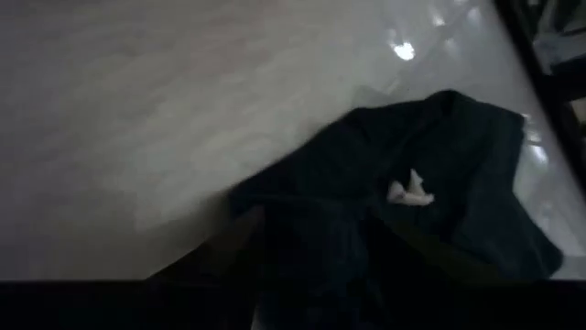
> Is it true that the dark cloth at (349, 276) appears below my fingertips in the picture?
yes
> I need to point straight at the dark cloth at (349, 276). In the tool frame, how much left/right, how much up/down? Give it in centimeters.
1.8 cm to the right and 5.0 cm down
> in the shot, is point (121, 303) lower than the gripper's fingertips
yes
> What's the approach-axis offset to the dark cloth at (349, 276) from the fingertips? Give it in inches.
1.1 in
